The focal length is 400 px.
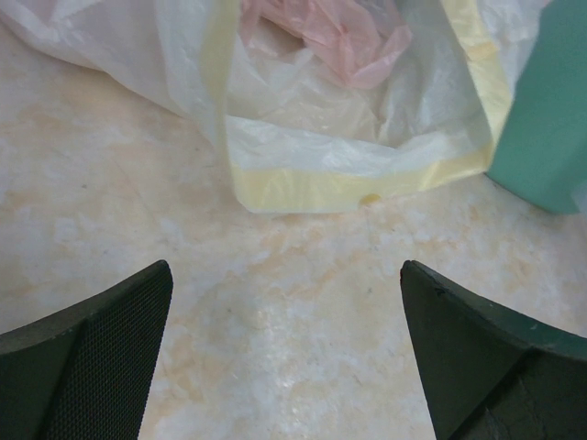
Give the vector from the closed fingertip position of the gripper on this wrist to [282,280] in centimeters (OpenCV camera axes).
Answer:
(-0.6, 2.6, 15.3)

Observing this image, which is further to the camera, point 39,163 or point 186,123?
point 186,123

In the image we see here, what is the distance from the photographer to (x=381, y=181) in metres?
0.301

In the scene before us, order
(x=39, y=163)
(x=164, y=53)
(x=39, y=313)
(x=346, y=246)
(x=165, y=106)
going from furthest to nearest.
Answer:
(x=346, y=246)
(x=165, y=106)
(x=39, y=163)
(x=39, y=313)
(x=164, y=53)

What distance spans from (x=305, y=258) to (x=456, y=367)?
0.714 feet

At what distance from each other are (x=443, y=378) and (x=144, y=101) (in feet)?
0.906

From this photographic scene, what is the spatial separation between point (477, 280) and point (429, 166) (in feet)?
0.419

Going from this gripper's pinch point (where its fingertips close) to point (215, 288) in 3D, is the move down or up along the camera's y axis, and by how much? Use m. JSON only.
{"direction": "down", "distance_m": 0.029}

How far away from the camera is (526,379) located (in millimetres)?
72

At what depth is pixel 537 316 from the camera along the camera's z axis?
1.359ft

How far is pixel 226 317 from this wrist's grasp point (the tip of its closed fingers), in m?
0.143

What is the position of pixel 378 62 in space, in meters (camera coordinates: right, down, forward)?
(0.070, -0.131, 0.330)

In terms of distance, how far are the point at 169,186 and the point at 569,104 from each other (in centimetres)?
36.3

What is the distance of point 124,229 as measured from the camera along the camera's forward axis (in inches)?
10.38

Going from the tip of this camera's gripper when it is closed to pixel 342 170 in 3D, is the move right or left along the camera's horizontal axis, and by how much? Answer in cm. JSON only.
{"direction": "right", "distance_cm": 3.6}

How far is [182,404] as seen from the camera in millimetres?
248

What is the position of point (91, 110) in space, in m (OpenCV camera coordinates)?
(-0.144, -0.078, 0.277)

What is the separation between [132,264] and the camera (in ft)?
0.850

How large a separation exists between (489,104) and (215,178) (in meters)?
0.236

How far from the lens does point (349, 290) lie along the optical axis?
32.5 centimetres

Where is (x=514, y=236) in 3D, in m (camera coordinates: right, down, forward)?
(0.241, 0.018, 0.436)

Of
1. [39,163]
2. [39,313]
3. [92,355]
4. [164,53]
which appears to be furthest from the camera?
[39,163]

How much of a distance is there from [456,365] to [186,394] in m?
0.199

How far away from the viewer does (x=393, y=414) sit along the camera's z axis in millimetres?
309

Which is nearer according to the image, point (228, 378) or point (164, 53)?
point (164, 53)

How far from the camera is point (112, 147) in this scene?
0.276 meters

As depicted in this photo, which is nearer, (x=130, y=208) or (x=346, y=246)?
(x=130, y=208)
